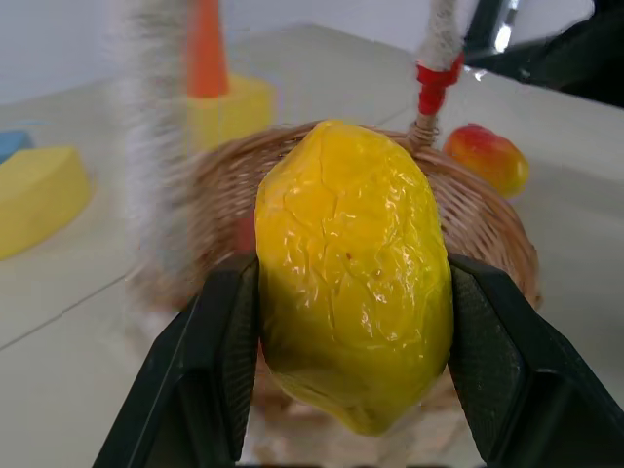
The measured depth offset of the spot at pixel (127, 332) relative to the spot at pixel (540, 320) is 19.1cm.
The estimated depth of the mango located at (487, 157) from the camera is 36.1cm.
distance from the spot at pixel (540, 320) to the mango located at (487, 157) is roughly 33.1cm
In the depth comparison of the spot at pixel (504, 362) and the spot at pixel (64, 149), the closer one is the spot at pixel (504, 362).
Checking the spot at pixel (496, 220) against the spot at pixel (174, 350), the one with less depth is the spot at pixel (174, 350).
